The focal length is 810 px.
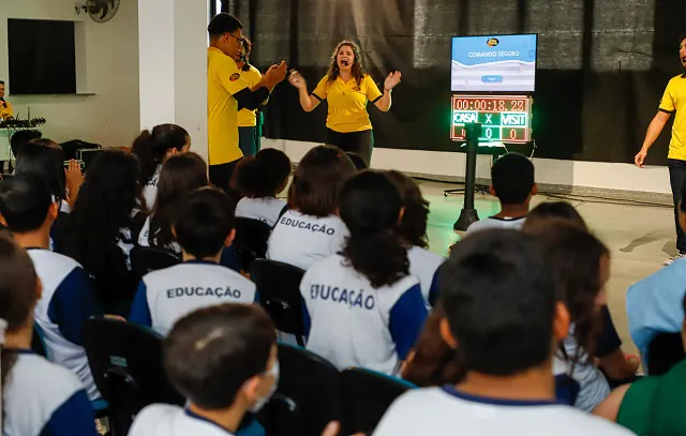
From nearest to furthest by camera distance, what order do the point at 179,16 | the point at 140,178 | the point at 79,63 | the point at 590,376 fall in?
the point at 590,376, the point at 140,178, the point at 179,16, the point at 79,63

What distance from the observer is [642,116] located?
7973 mm

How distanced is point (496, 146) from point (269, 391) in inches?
261

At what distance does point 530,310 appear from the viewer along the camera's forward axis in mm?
1123

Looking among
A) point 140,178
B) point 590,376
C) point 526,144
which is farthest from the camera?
point 526,144

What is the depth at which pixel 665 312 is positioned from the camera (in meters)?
2.07

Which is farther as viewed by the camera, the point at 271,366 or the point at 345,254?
the point at 345,254

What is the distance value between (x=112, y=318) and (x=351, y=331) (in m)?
0.64

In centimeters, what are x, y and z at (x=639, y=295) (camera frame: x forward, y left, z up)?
(213, -78, -20)

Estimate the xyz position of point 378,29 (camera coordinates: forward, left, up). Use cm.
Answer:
(971, -43, 225)

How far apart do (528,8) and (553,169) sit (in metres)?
1.73

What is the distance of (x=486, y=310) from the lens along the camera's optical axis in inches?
44.4

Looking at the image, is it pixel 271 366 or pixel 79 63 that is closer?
pixel 271 366

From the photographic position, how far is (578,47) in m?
8.29

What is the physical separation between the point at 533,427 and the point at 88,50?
34.8 feet

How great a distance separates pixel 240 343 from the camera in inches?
57.7

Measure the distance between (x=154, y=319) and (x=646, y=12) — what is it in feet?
22.5

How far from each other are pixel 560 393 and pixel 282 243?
148 cm

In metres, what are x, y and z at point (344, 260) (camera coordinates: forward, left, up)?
(2.31, 0.00, -0.12)

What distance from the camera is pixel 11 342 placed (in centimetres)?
171

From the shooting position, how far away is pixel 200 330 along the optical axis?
1.46 meters

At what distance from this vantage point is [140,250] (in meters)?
2.98
